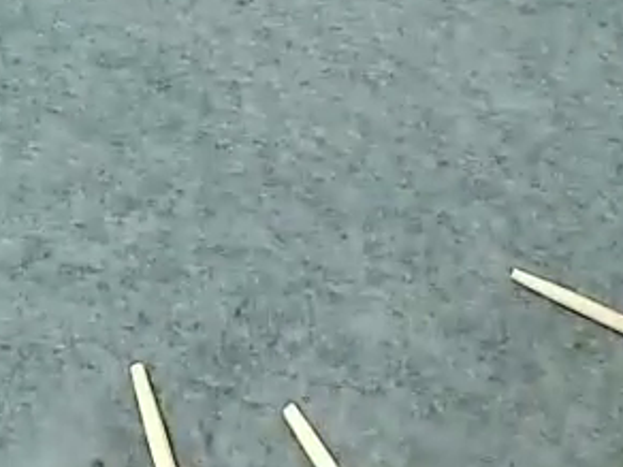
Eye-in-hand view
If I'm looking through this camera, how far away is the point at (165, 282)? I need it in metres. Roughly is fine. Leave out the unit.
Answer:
0.30
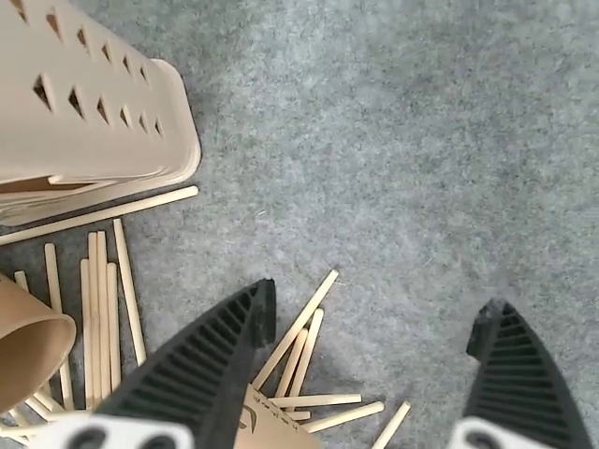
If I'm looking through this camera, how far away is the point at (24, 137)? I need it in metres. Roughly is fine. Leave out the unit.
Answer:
0.12
